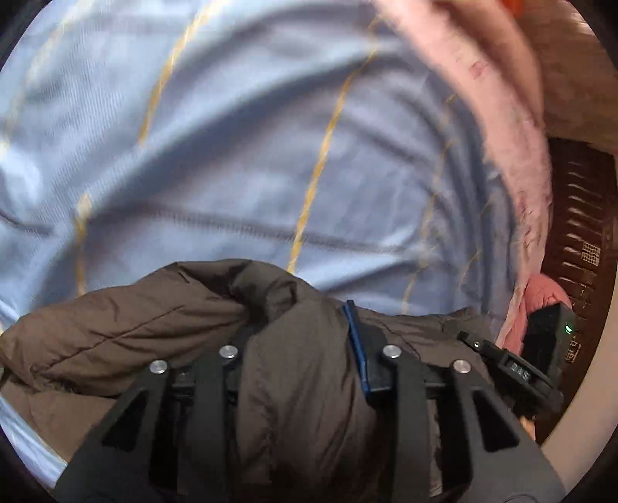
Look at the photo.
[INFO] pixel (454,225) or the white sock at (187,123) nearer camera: not in view
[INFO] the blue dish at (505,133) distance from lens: can't see any blue dish
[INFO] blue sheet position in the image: (232,155)
